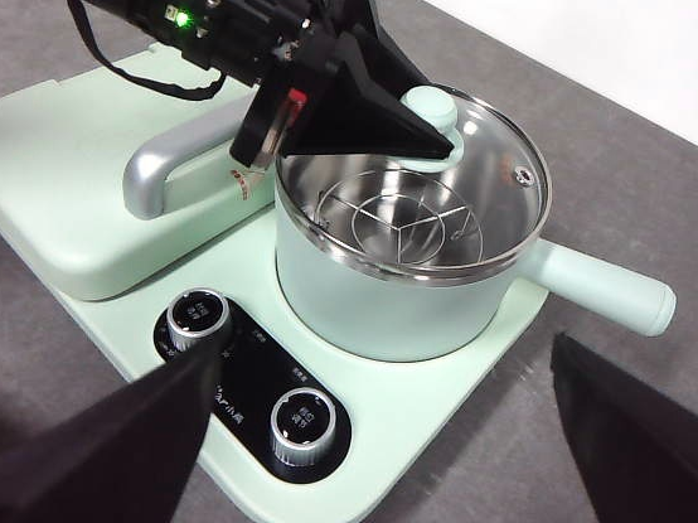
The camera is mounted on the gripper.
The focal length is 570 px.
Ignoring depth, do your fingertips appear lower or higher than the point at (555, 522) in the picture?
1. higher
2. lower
1

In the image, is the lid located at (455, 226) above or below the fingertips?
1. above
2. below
1

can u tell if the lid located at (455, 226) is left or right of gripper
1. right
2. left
1

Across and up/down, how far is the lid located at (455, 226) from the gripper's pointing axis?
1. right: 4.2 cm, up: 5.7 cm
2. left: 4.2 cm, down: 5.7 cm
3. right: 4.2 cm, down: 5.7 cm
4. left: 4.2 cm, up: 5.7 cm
3

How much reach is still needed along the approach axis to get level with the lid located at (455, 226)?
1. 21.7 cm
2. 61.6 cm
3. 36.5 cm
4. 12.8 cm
1

